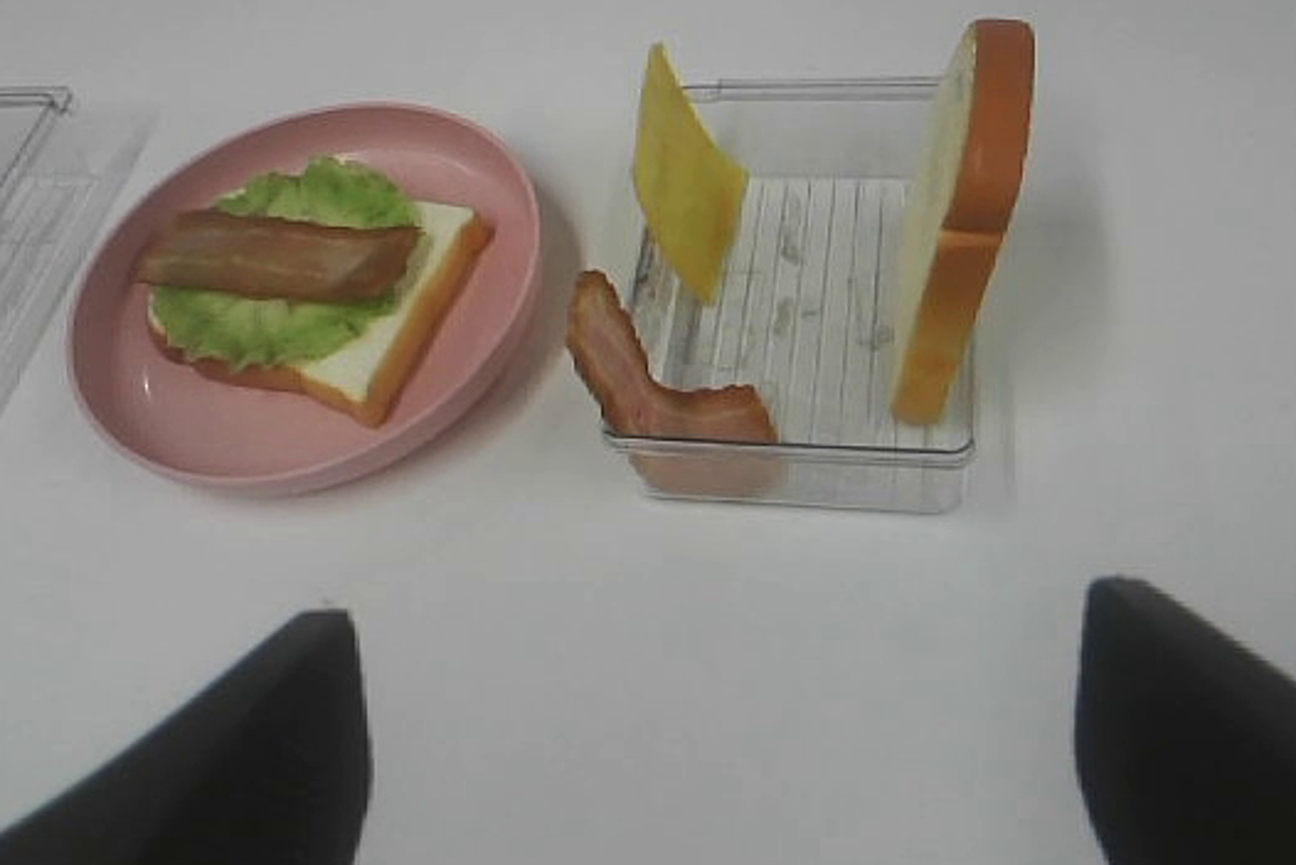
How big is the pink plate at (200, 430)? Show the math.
Real size ≈ 19.9 cm
Edge pixels: (75, 379), (537, 225)
Apparent size = sqrt((537 - 75)^2 + (379 - 225)^2) = 487 px
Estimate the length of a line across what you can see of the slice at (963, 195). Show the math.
Real size ≈ 14.6 cm
Edge pixels: (907, 419), (1007, 20)
Apparent size = sqrt((1007 - 907)^2 + (419 - 20)^2) = 411 px
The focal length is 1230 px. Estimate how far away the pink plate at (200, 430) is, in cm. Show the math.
Depth = focal length * real size / apparent size = 1230 * 19.9 / 487 = 50.3 cm
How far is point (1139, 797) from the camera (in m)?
0.11
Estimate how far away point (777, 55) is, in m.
0.62
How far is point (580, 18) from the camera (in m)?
0.65
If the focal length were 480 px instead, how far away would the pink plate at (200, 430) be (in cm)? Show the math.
Depth = focal length * real size / apparent size = 480 * 19.9 / 487 = 19.6 cm
